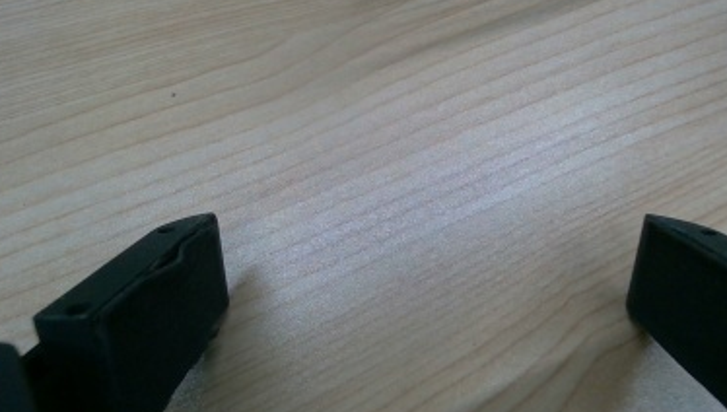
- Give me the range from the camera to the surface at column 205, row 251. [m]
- Its depth is about 0.080 meters.
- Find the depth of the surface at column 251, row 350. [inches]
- Looks like 3.7 inches.
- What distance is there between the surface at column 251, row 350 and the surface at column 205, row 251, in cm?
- I get 2.8 centimeters.
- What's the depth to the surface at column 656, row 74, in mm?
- I'd estimate 124 millimeters.
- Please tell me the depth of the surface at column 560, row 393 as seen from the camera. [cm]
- Its depth is about 8.8 centimeters.
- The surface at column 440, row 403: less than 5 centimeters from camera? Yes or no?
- no
